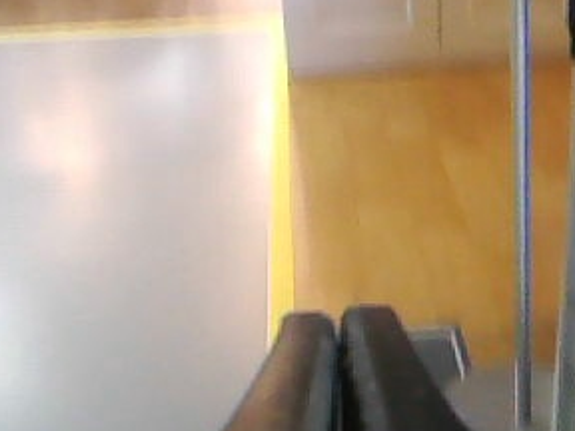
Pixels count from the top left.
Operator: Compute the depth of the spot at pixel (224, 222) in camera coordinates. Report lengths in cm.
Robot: 221.7
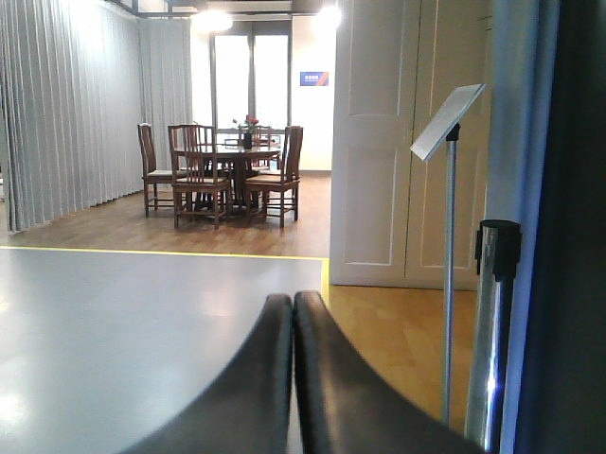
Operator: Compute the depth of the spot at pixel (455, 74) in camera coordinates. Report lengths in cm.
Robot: 264.7
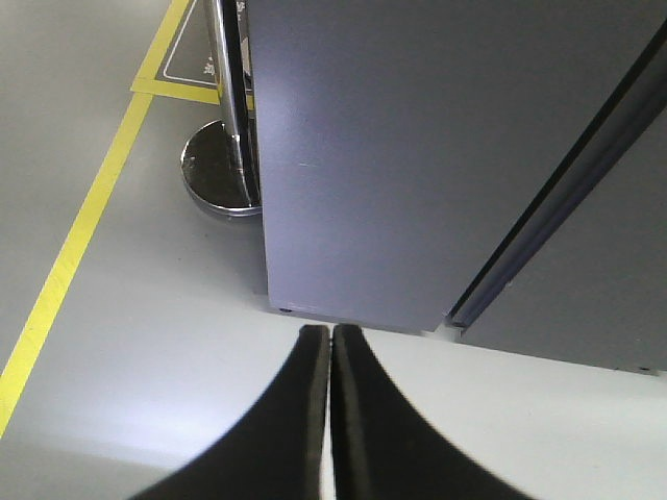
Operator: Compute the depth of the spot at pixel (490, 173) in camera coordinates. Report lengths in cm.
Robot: 66.1
